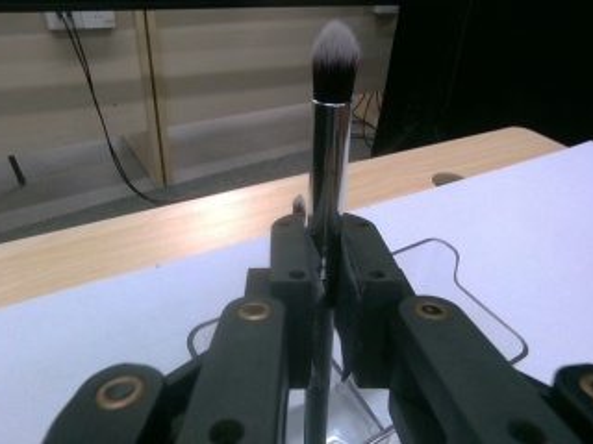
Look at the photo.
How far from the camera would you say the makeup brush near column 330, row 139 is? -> 3.2 inches.
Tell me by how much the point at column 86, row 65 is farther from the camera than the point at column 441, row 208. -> 29.1 inches.
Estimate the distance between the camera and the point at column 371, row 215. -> 14.9 inches.
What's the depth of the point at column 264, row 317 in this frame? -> 2.7 inches.
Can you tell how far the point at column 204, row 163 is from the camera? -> 66.9 inches.
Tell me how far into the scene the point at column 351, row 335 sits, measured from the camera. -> 3.3 inches.
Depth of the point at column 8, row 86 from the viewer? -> 42.0 inches.
